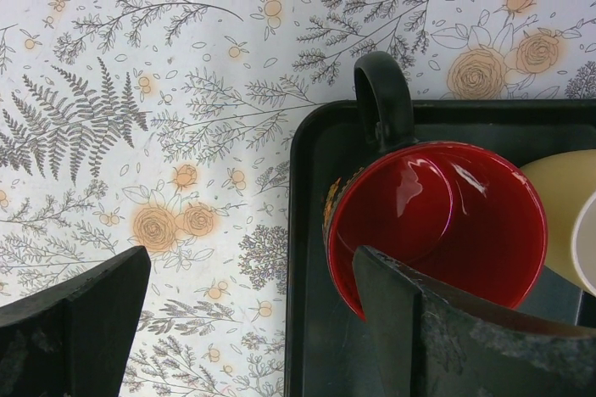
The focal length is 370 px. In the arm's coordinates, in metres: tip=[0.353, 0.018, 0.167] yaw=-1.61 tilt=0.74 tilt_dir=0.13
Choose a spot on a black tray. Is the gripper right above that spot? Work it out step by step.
Black tray: at (527, 129)
Going straight down, the gripper lands at: (282, 202)
Gap right in the picture ≈ 0.179 m
Gap up in the picture ≈ 0.056 m
Picture right, in the arm's axes = (cos(yaw), sin(yaw)) = (cos(-1.61), sin(-1.61)) = (-0.039, -0.999)
Picture up, in the arm's axes = (-sin(yaw), cos(yaw)) = (0.999, -0.039)
Move = gap right * picture right + gap up * picture up = 0.179 * (-0.039, -0.999) + 0.056 * (0.999, -0.039) = (0.049, -0.181) m
Target = tip + move = (0.353, 0.018) + (0.049, -0.181) = (0.402, -0.163) m
Length of the move = sqrt(0.049^2 + (-0.181)^2) = 0.188 m
Lined up (within 0.02 m)? 0.188 >= 0.02, so no
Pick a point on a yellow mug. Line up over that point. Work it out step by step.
Yellow mug: at (567, 176)
Going straight down, the gripper lands at: (282, 202)
Gap right in the picture ≈ 0.163 m
Gap up in the picture ≈ 0.027 m
Picture right, in the arm's axes = (cos(yaw), sin(yaw)) = (cos(-1.61), sin(-1.61)) = (-0.039, -0.999)
Picture up, in the arm's axes = (-sin(yaw), cos(yaw)) = (0.999, -0.039)
Move = gap right * picture right + gap up * picture up = 0.163 * (-0.039, -0.999) + 0.027 * (0.999, -0.039) = (0.021, -0.164) m
Target = tip + move = (0.353, 0.018) + (0.021, -0.164) = (0.374, -0.146) m
Length of the move = sqrt(0.021^2 + (-0.164)^2) = 0.165 m
Lined up before moving (within 0.02 m)? 0.165 >= 0.02, so no
